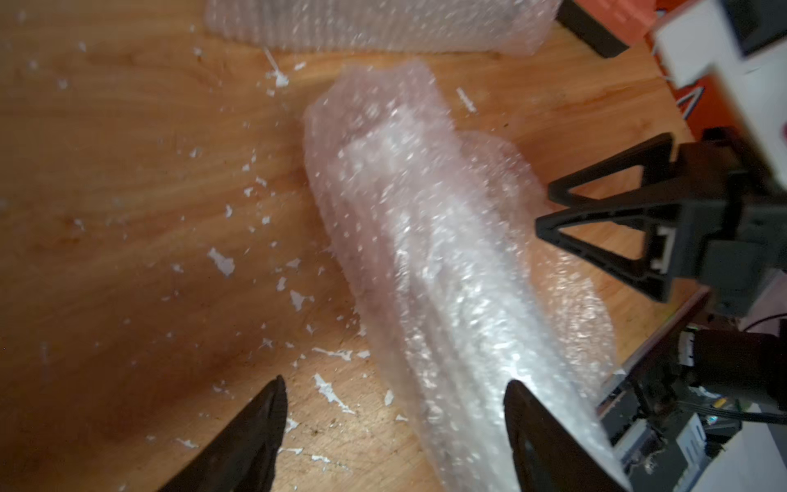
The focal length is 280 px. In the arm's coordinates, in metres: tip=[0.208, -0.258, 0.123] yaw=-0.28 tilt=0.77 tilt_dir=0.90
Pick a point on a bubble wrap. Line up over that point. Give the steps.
Bubble wrap: at (506, 26)
Where the gripper would land: (344, 350)
Offset right in the image ≈ 0.118 m
Offset up in the image ≈ 0.245 m
Image right, in the arm's axes = (cos(yaw), sin(yaw)) = (cos(-0.28), sin(-0.28)) = (0.961, -0.276)
Image up, in the arm's axes = (-sin(yaw), cos(yaw)) = (0.276, 0.961)
Move = offset right × image right + offset up × image up = 0.118 × (0.961, -0.276) + 0.245 × (0.276, 0.961) = (0.181, 0.203) m
Target = tip + move = (0.208, -0.258) + (0.181, 0.203) = (0.389, -0.055) m
Length of the move = √(0.181² + 0.203²) = 0.272 m
Lined up already (within 0.02 m)? 0.272 ≥ 0.02, so no
